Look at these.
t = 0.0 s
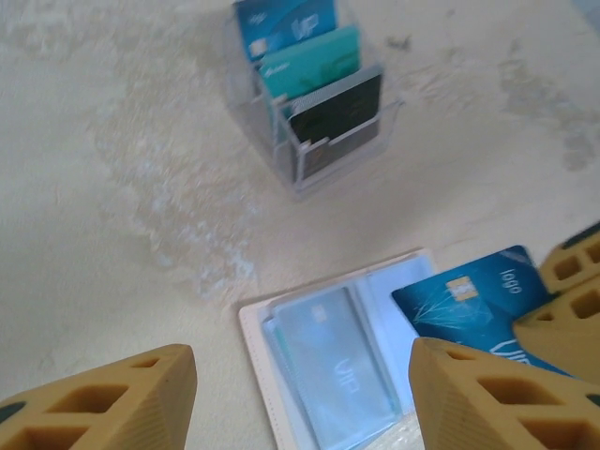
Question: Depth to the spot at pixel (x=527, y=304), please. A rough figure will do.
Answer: 6 in

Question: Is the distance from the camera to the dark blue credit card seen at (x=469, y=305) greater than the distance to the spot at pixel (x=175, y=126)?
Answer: no

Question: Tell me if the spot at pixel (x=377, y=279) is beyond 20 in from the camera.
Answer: no

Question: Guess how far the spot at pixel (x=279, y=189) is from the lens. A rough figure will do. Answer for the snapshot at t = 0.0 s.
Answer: 11 in

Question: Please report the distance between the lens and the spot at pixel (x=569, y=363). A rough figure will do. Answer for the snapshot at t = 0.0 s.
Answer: 5 in

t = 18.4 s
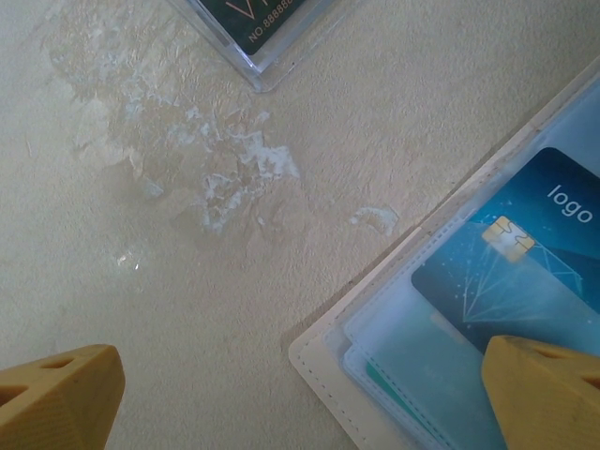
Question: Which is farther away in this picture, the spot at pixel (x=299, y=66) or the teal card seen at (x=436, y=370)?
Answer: the spot at pixel (x=299, y=66)

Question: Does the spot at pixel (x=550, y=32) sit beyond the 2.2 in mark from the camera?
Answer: yes

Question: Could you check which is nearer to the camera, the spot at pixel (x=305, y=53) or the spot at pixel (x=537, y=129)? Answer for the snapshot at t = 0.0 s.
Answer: the spot at pixel (x=305, y=53)

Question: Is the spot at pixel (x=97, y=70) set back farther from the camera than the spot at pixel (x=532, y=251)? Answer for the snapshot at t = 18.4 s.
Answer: yes

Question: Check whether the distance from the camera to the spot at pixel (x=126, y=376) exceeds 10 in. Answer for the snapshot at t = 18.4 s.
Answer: no

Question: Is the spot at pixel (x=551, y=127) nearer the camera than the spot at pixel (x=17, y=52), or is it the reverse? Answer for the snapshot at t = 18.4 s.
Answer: the spot at pixel (x=551, y=127)

